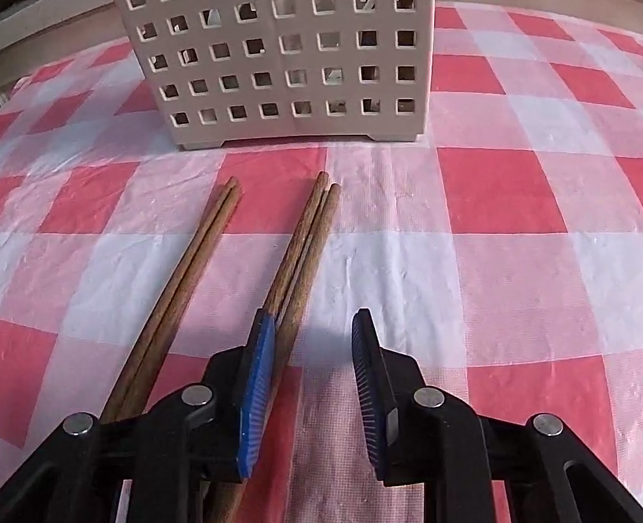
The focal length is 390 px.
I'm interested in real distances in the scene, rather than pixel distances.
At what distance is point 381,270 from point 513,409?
0.237 ft

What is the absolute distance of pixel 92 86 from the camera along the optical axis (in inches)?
11.73

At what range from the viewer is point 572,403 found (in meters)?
0.109

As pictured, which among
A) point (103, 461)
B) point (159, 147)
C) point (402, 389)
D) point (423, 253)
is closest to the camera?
point (103, 461)

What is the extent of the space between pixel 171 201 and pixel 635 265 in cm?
22.5

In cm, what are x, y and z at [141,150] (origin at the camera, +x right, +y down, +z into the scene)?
(-11.2, -6.7, 21.7)

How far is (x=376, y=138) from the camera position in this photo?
19.4 centimetres

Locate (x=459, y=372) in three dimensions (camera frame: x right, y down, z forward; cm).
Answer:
(4.6, 3.8, 12.3)

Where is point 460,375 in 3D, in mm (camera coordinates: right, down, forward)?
(47, 39, 123)

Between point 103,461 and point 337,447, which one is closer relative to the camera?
point 103,461

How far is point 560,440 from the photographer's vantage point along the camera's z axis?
2.48 inches

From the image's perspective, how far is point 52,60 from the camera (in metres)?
0.387

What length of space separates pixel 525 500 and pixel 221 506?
0.277 ft

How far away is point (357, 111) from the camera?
18.0cm

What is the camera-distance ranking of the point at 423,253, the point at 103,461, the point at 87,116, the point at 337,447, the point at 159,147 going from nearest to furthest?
the point at 103,461 < the point at 337,447 < the point at 423,253 < the point at 159,147 < the point at 87,116

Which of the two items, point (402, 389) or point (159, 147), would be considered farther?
point (159, 147)

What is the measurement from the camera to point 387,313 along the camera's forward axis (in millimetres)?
139

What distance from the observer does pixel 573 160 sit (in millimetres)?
175

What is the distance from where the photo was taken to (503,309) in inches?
5.28

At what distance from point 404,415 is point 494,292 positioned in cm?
8.0

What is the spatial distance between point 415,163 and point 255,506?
6.34 inches

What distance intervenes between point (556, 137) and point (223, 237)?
0.188m
